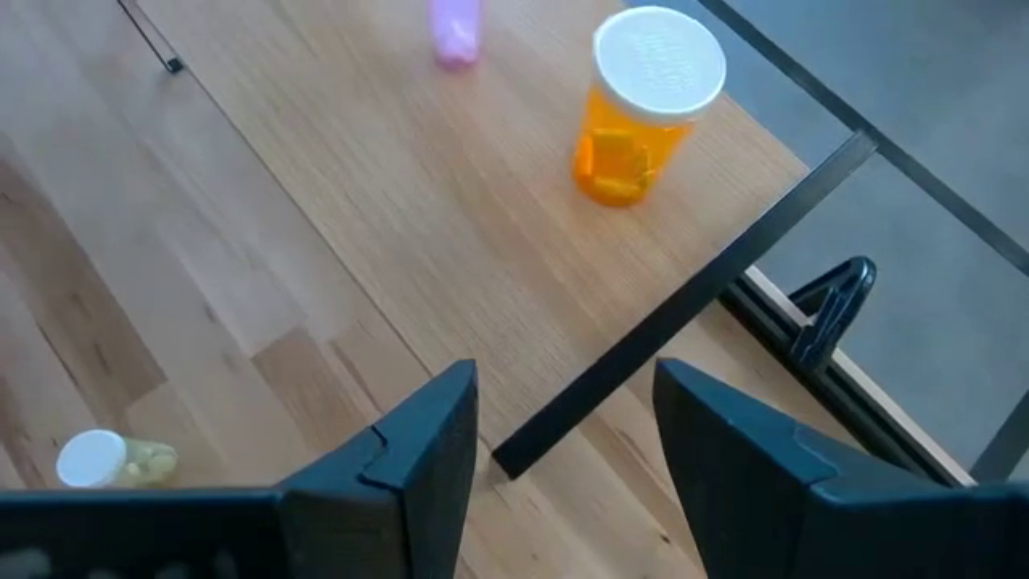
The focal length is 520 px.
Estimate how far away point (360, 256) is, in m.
0.207
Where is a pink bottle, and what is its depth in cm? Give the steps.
Position in the image: (455, 26)
Edge pixels: (431, 34), (478, 34)
Apparent size = 478 - 431 = 47 px
Real size ≈ 2.1 cm
Distance from the camera = focal length · real size / apparent size = 520 · 2.1 / 47 = 23.2 cm
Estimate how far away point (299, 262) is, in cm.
35.7
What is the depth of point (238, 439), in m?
0.313
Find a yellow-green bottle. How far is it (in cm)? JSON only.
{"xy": [111, 460], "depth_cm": 25.0}
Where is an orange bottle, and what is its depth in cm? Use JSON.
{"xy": [639, 105], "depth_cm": 16.5}
